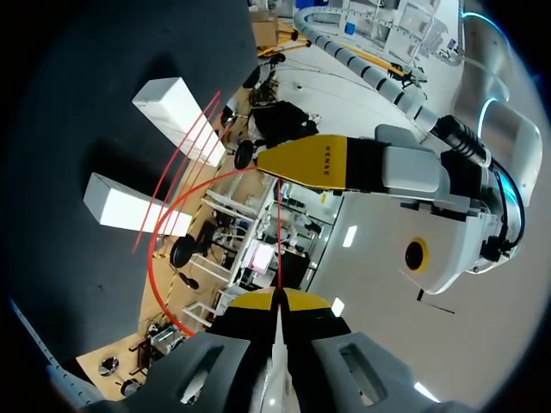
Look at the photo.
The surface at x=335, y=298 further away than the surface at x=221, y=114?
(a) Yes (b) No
(a)

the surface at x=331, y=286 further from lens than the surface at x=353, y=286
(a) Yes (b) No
(a)

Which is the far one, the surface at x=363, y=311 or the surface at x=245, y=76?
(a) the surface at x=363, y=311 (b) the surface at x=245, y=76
(a)

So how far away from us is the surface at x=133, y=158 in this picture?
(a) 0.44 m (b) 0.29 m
(b)

